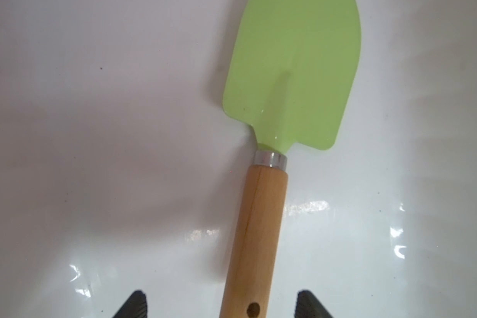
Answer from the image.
<question>In image coordinates where y increases downward, which object has the smaller y value: the yellow handle or the shovel?
(A) the shovel
(B) the yellow handle</question>
<answer>A</answer>
<question>With y measured downward from the top of the image, whose center has the higher y number, the shovel or the yellow handle?
(A) the yellow handle
(B) the shovel</question>
<answer>A</answer>
